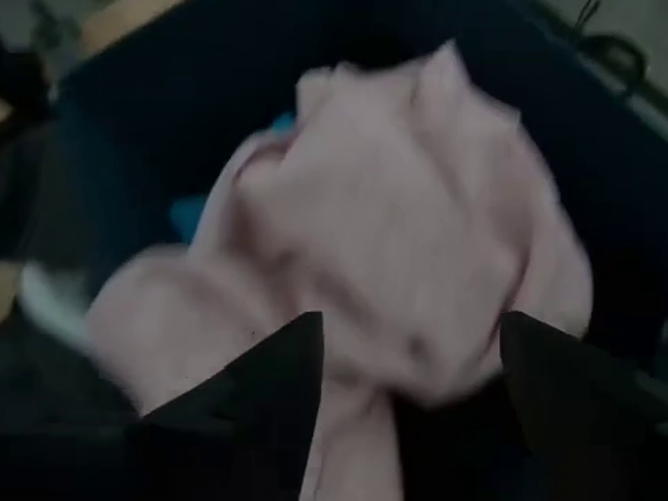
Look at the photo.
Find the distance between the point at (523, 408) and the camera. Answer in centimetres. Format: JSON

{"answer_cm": 9.2}

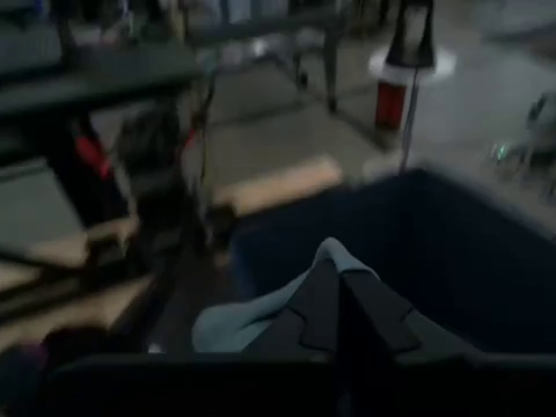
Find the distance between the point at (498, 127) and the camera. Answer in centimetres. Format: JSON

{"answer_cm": 233.4}

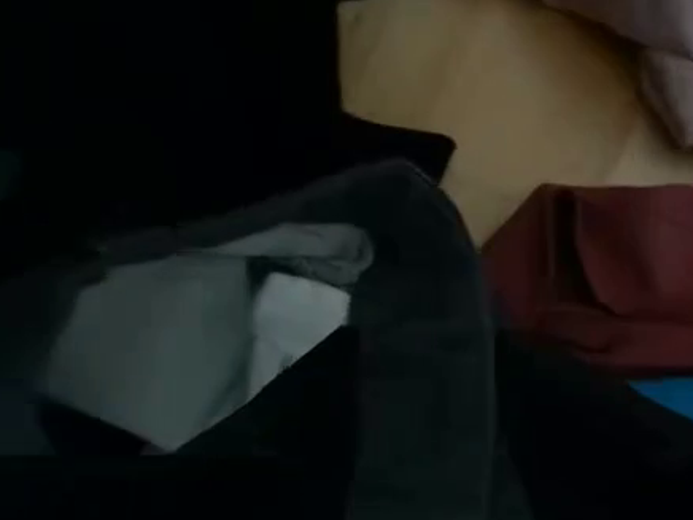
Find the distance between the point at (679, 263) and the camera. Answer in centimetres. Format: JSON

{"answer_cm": 17.3}

